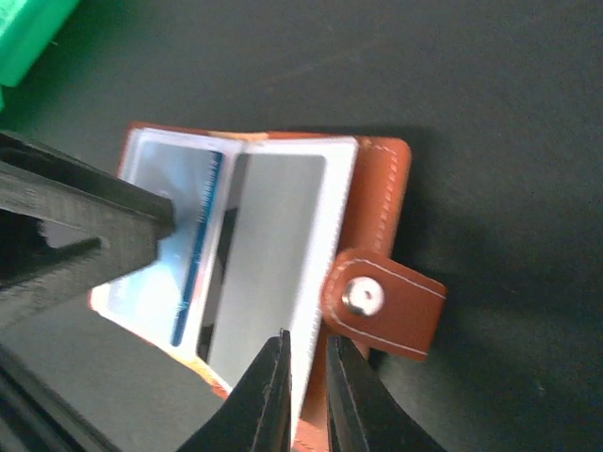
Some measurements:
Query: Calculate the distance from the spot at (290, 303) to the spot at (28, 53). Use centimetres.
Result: 28.5
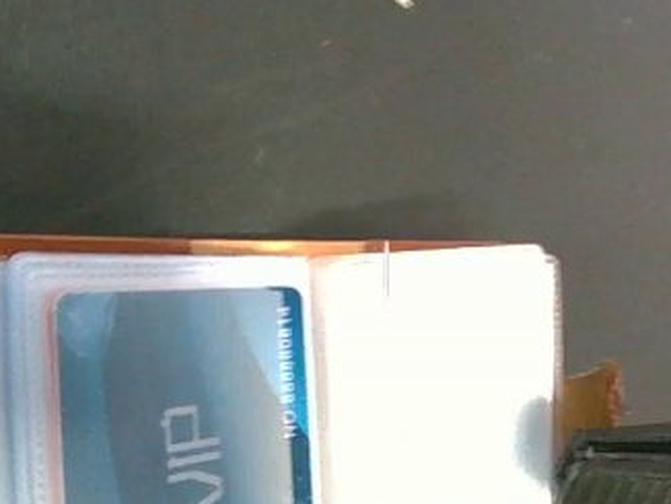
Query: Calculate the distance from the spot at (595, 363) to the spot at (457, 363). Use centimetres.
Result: 10.2
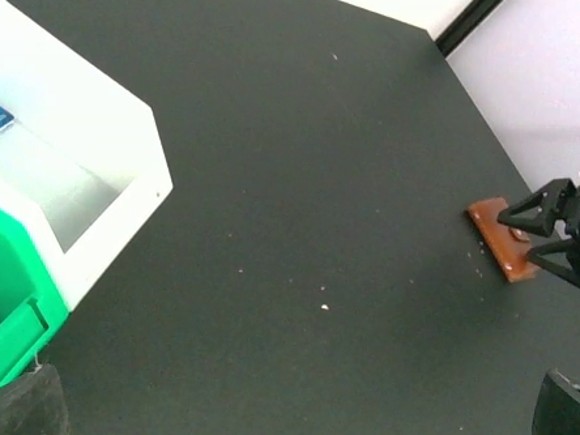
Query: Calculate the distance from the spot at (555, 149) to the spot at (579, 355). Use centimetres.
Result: 36.5
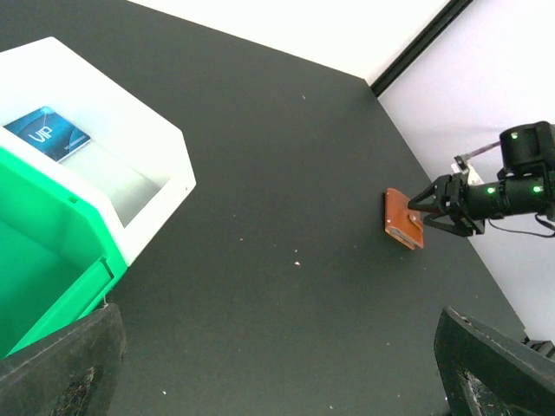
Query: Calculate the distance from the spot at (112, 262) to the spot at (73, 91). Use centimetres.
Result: 18.0
